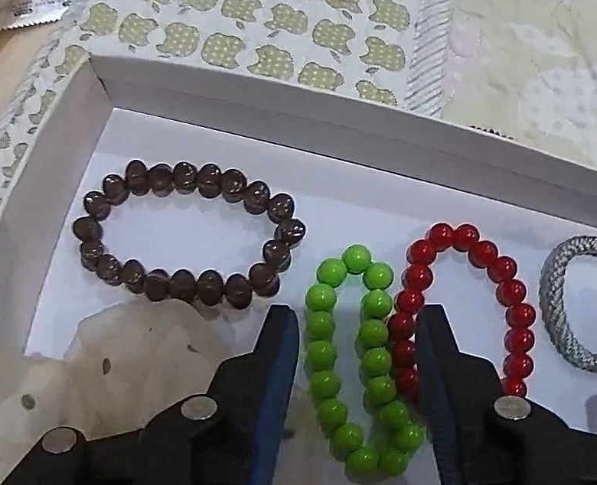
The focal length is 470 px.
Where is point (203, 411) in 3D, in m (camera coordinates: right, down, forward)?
(-0.018, 0.031, 0.081)

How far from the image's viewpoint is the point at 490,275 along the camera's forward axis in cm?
16.1

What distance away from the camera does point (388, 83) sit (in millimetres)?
189

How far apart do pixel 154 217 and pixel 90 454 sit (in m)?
0.101

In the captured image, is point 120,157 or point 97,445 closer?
point 97,445

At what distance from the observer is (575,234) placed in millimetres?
170

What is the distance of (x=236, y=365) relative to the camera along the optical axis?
98 millimetres

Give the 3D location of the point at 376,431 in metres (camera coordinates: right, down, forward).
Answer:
(0.024, 0.063, 0.145)

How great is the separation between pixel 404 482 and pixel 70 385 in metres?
0.108

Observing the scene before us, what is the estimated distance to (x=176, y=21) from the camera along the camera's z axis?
0.635ft

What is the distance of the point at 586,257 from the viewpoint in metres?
0.168

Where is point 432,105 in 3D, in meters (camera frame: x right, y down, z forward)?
(0.056, -0.058, 0.187)

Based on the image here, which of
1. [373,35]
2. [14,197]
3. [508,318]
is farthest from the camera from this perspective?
[373,35]

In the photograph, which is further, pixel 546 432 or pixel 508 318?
pixel 508 318

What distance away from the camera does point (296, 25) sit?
19.6 centimetres

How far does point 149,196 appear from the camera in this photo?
0.166 m

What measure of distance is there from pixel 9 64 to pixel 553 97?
266 millimetres

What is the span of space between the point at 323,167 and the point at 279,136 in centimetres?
2.0

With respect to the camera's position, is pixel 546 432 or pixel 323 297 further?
pixel 323 297

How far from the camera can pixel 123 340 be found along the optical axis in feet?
0.411

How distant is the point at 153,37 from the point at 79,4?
52 mm

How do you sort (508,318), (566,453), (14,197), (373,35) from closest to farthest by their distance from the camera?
(566,453)
(14,197)
(508,318)
(373,35)
